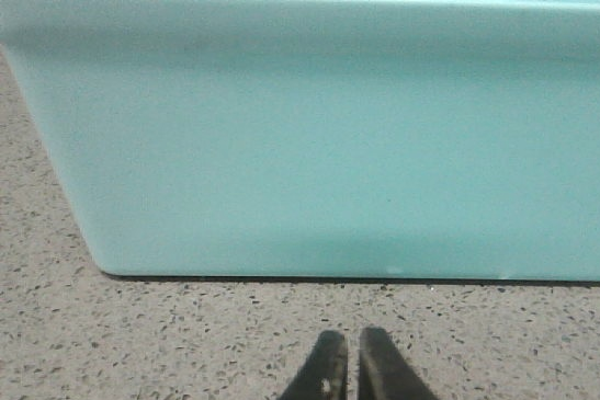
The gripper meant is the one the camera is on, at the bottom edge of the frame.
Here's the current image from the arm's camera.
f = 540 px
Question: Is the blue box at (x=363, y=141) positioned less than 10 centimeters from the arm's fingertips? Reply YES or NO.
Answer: YES

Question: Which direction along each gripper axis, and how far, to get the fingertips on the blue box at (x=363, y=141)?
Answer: right: 0.5 centimeters, then up: 4.2 centimeters, then forward: 7.1 centimeters

